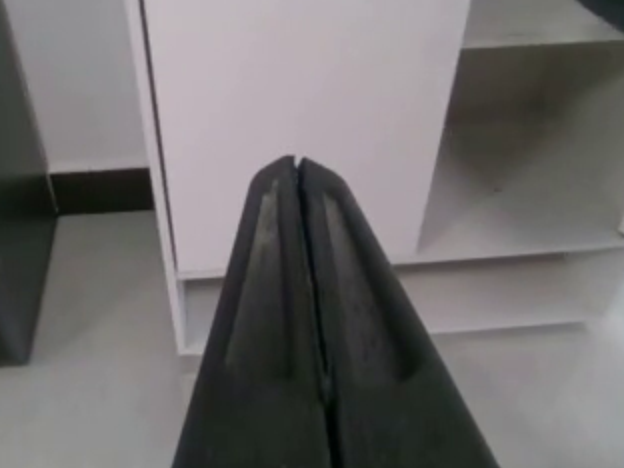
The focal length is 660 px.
how far is it the surface at 151,355 to the surface at 151,71
Reply in plain English. -> The vector from the surface at 151,355 to the surface at 151,71 has a length of 40 cm.
How far into the scene is the surface at 71,1, counting from the camera? Reply in plain English. -> The distance from the camera to the surface at 71,1 is 74 cm.
Compare the surface at 151,71 with the surface at 55,291: which one is closer to the camera? Reply in plain English. -> Comparing how far the surface at 151,71 and the surface at 55,291 are from the camera, the nearer is the surface at 151,71.
Which is farther away in this picture, the surface at 443,255 or the surface at 193,147? Reply in plain English. -> From the camera's viewpoint, the farther of the surface at 443,255 and the surface at 193,147 is the surface at 443,255.
Using depth, how far is the surface at 71,1 from the surface at 193,147? Reply in plain English. -> The vector from the surface at 71,1 to the surface at 193,147 has a length of 32 cm.
depth from camera for the surface at 167,377
Reply in plain English. -> Measured from the camera, the surface at 167,377 is 76 cm away.
Length of the straight line joining the surface at 55,291 and the surface at 443,255? Reply in plain English. -> The direct distance between the surface at 55,291 and the surface at 443,255 works out to 51 cm.
Looking at this photo, what's the depth of the surface at 151,355? Reply in plain English. -> In camera coordinates, the surface at 151,355 has a depth of 79 cm.
